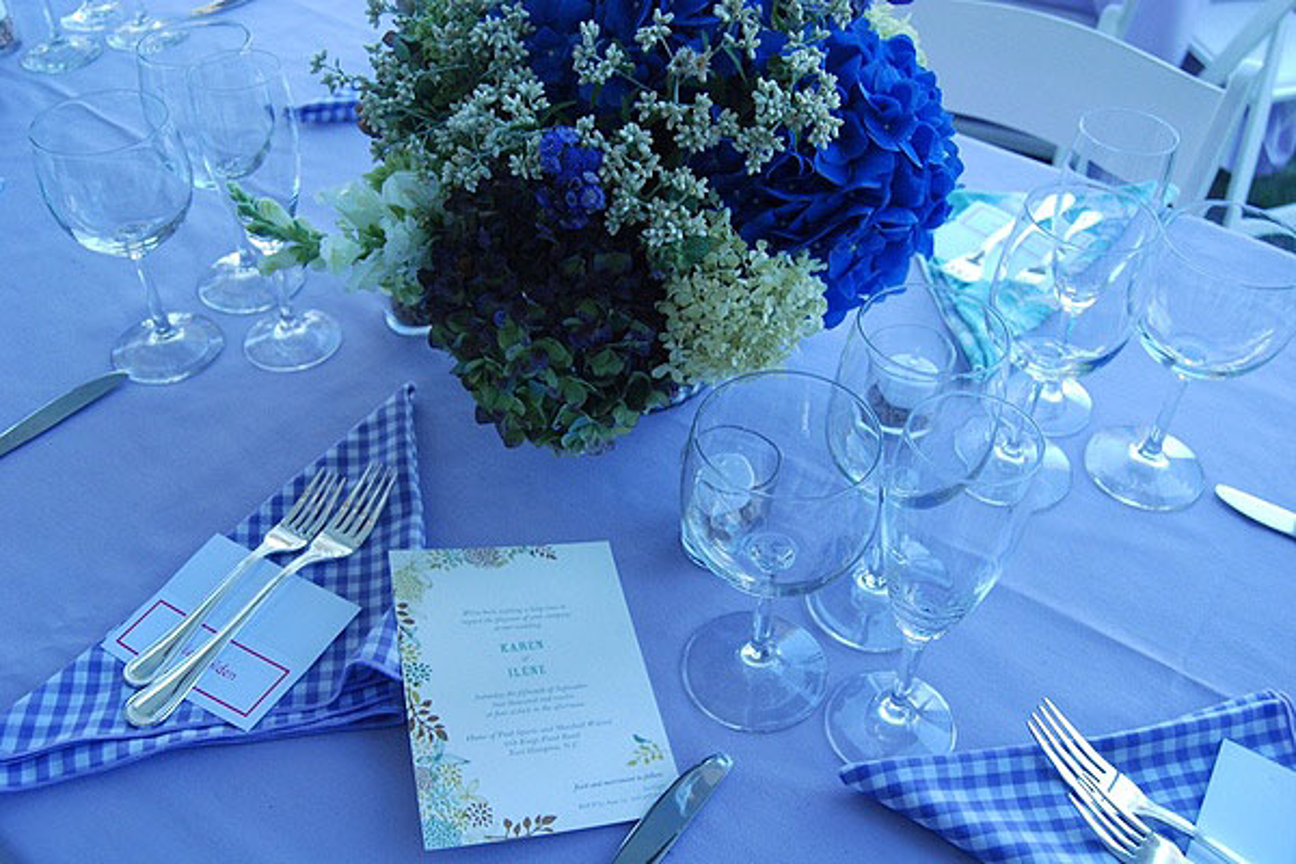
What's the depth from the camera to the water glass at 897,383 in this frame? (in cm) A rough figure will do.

Depth: 78 cm.

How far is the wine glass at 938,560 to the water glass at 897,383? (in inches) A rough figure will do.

They're about 5 in apart.

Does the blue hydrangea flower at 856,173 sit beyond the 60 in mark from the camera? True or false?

False.

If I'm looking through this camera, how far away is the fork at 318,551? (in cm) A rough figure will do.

I'd estimate 78 cm.

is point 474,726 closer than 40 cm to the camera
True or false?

False.

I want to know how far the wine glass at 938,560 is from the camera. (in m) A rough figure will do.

Roughly 0.69 m from the viewpoint.

